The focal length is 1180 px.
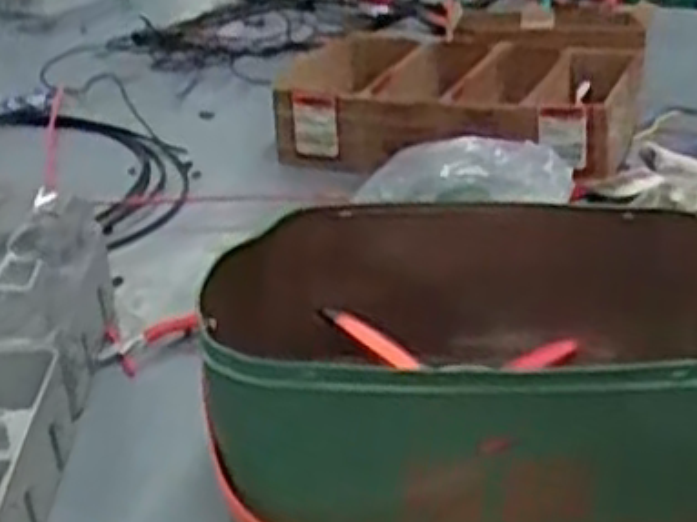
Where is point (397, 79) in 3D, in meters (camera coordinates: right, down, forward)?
(0.049, -0.172, 1.144)

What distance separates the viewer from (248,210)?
3.551 ft

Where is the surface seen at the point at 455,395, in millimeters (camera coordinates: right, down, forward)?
(51, 64, 558)

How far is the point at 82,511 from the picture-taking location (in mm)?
707

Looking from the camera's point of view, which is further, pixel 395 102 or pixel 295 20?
pixel 295 20

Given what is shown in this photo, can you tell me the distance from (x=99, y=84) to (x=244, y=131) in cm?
18.7

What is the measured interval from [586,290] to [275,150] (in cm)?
49.3

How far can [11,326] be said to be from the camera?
0.78 m

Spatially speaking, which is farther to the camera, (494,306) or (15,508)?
(494,306)

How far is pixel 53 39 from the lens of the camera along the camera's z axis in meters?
1.63

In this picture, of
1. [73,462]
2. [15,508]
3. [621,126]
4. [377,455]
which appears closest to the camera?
[377,455]

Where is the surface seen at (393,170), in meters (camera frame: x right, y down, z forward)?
(0.042, -0.081, 1.080)

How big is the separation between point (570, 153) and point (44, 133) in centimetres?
52.9

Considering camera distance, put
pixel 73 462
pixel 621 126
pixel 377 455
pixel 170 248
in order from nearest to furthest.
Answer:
pixel 377 455, pixel 73 462, pixel 170 248, pixel 621 126

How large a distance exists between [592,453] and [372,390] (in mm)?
117

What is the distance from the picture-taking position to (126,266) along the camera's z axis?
1.05m

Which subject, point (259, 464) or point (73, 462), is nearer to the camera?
point (259, 464)

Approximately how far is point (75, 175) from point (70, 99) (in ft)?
0.48

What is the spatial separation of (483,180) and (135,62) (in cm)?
57.9

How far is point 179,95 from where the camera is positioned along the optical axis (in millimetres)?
1341

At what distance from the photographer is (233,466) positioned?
0.61 m

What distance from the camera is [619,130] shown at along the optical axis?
1.22 metres

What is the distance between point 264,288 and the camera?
736 mm
